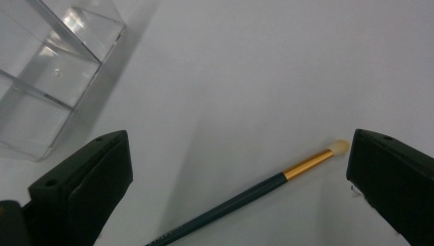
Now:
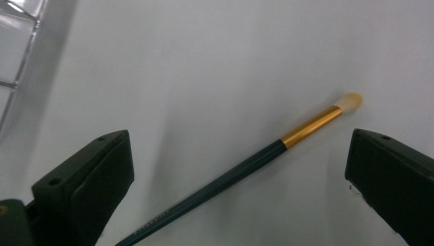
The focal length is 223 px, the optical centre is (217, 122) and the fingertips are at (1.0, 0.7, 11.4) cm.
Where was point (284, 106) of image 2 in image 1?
[286, 145]
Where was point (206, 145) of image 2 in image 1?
[218, 172]
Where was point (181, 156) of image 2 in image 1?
[196, 181]
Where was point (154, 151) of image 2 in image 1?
[173, 175]
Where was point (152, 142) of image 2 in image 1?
[173, 168]
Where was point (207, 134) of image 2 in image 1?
[220, 163]
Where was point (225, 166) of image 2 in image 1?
[233, 192]
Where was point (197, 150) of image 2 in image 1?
[210, 176]
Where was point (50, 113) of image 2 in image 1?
[95, 134]
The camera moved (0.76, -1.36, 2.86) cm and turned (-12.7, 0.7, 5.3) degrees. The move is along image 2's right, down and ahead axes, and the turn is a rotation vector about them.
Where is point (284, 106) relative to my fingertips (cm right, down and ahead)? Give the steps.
Same point in image 1: (286, 145)
Lens distortion: small
With the camera's turn undone = (286, 145) rotated by (12.7, -0.7, -5.3) degrees = (283, 89)
Parallax in y = 89 − 106 = -17 px
Pixels from centre = 89 − 122 = -33 px
Depth = (focal length × move down − pixels from centre × move ahead) ÷ parallax = (223 × (-1.36) − (-33) × 2.86) ÷ (-17) = (-303.28 − (-94.38)) ÷ (-17) = -208.9 ÷ (-17) = 12.3 cm
Right of the camera = (x − centre x) × depth ÷ focal length = (284 − 217) × 12.3 ÷ 223 = 3.7 cm
Down from the camera = (y − centre y) × depth ÷ focal length = (106 − 122) × 12.3 ÷ 223 = -0.9 cm
Offset = (right, down, depth) − fingertips = (3.7, -0.9, 12.3) − (1.0, 0.7, 11.4) = (2.7, -1.6, 0.9) cm
Would closing now pinch that exact spot? maybe
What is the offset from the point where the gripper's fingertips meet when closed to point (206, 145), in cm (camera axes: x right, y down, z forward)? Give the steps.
Same point in image 1: (218, 172)
Lens distortion: small
With the camera's turn undone = (218, 172) rotated by (12.7, -0.7, -5.3) degrees = (218, 122)
Parallax in y = 122 − 145 = -23 px
Pixels from centre = 122 − 122 = 0 px
Depth = (focal length × move down − pixels from centre × move ahead) ÷ parallax = (223 × (-1.36) − 0 × 2.86) ÷ (-23) = (-303.28 − 0) ÷ (-23) = -303.28 ÷ (-23) = 13.2 cm
Right of the camera = (x − centre x) × depth ÷ focal length = (206 − 217) × 13.2 ÷ 223 = -0.7 cm
Down from the camera = (y − centre y) × depth ÷ focal length = (145 − 122) × 13.2 ÷ 223 = 1.4 cm
Offset = (right, down, depth) − fingertips = (-0.7, 1.4, 13.2) − (1.0, 0.7, 11.4) = (-1.7, 0.7, 1.8) cm
Would closing now pinch that exact spot? no
